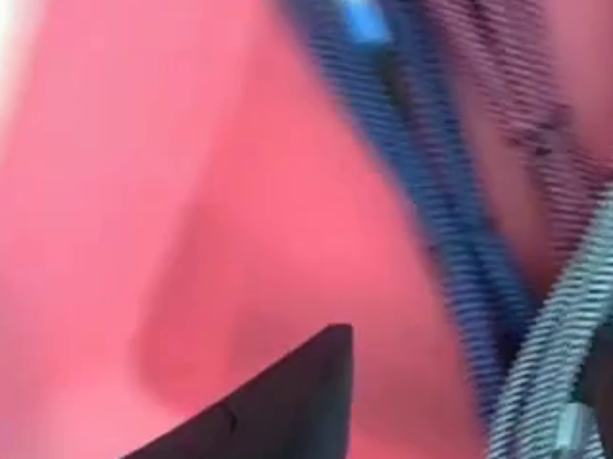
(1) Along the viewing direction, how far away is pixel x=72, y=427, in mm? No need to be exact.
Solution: 204 millimetres
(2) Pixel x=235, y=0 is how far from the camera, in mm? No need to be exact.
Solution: 165 millimetres
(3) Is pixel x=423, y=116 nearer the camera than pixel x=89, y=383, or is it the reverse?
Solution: pixel x=423, y=116
